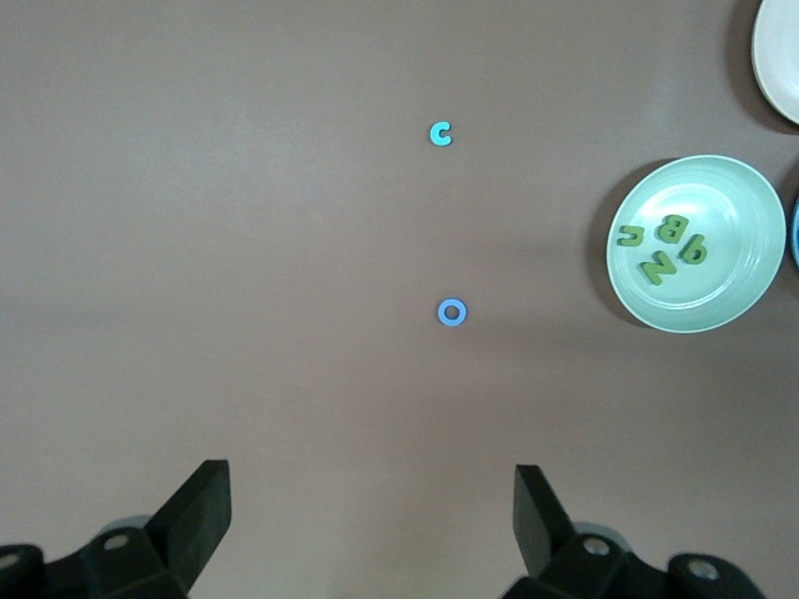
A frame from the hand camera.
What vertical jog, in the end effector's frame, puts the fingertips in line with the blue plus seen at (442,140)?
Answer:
up by 0.210 m
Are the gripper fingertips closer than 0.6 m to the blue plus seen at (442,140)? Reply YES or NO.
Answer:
YES
